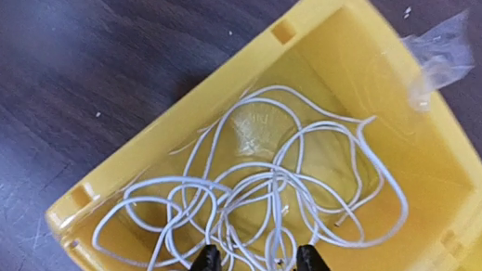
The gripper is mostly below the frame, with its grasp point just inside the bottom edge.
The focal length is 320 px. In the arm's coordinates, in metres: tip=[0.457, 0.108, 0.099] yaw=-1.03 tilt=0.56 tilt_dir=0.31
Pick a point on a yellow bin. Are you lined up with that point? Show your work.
Yellow bin: at (454, 262)
Going straight down, the gripper lands at: (238, 207)
Offset right in the image: about 0.089 m
Offset up in the image: about -0.019 m
Image right, in the arm's axes = (cos(yaw), sin(yaw)) = (cos(-1.03), sin(-1.03)) = (0.515, -0.857)
Image up, in the arm's axes = (-sin(yaw), cos(yaw)) = (0.857, 0.515)
Move = offset right * image right + offset up * image up = 0.089 * (0.515, -0.857) + (-0.019) * (0.857, 0.515) = (0.030, -0.086) m
Goal = tip + move = (0.457, 0.108) + (0.030, -0.086) = (0.487, 0.022) m
Distance to move = sqrt(0.030^2 + (-0.086)^2) = 0.091 m
Lined up (within 0.02 m)? 0.091 >= 0.02, so no
